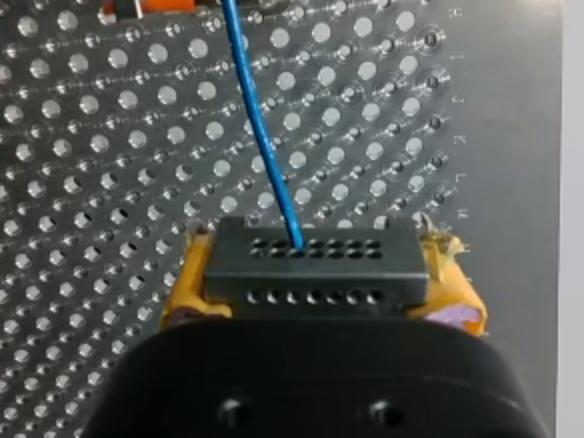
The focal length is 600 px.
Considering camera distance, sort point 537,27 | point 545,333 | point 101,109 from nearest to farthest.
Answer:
point 537,27, point 101,109, point 545,333

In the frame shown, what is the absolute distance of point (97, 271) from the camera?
342 millimetres

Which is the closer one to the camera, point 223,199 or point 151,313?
point 223,199

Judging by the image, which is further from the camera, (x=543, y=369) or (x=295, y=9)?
(x=543, y=369)

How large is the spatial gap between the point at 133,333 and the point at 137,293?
28mm

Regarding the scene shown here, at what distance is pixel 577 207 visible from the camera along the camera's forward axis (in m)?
0.314

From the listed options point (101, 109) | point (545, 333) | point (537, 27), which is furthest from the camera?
point (545, 333)

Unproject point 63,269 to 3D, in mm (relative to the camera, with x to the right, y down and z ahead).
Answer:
(-128, 28, 342)

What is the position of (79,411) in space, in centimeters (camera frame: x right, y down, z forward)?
(-13.2, 11.9, 37.8)

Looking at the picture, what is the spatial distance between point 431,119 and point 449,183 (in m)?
0.035

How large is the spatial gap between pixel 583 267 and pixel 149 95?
0.819 feet

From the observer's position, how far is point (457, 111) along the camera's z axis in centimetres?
29.4

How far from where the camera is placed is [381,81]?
292 millimetres

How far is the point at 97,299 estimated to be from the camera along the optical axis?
34.8 centimetres

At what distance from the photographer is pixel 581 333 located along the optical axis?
341 mm

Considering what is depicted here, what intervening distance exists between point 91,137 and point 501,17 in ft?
0.690

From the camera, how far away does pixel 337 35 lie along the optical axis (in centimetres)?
28.6

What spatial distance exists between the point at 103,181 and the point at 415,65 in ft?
0.564

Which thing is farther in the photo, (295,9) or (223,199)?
(223,199)

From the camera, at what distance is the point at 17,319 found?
0.357 m

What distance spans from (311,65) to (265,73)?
2.3cm

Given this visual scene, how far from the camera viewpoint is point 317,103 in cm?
29.8

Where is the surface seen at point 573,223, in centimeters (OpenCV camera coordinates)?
(15.1, 0.2, 31.7)
